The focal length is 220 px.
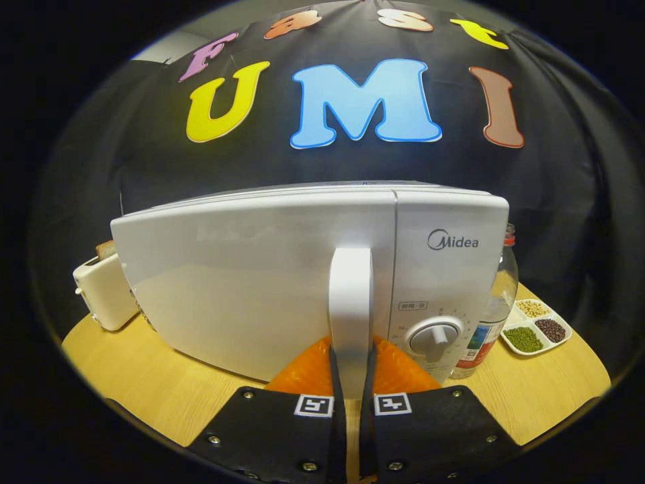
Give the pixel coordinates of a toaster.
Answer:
[105, 290]

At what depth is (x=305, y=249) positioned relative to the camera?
120 mm

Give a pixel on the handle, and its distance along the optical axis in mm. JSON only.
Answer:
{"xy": [351, 302], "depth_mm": 98}

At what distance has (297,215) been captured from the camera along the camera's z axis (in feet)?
0.38

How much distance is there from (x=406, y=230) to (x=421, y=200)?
19 millimetres

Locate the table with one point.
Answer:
(139,383)

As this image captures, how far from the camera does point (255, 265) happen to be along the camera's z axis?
0.13 metres

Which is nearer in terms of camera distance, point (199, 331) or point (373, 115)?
point (199, 331)

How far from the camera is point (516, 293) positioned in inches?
5.33

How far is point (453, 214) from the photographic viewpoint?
9.7 centimetres

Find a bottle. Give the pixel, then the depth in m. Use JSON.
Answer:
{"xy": [494, 316], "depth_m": 0.138}

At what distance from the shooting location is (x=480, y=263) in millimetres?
102

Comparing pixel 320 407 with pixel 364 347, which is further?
pixel 364 347

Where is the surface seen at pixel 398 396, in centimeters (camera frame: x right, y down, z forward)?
(2.7, 6.8, 6.1)

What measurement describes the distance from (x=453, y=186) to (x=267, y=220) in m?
0.46

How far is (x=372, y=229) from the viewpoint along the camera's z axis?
109 millimetres

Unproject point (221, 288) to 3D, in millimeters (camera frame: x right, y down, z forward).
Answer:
(-73, 37, 143)

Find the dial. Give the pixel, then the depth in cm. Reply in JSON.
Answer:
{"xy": [433, 338], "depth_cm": 11.7}

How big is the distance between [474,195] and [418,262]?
5.4cm

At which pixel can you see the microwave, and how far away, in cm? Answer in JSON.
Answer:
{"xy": [314, 275], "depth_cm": 12.4}

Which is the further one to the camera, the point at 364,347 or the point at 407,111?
the point at 407,111

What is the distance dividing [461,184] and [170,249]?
1.750 ft

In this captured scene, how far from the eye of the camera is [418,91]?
0.36 metres
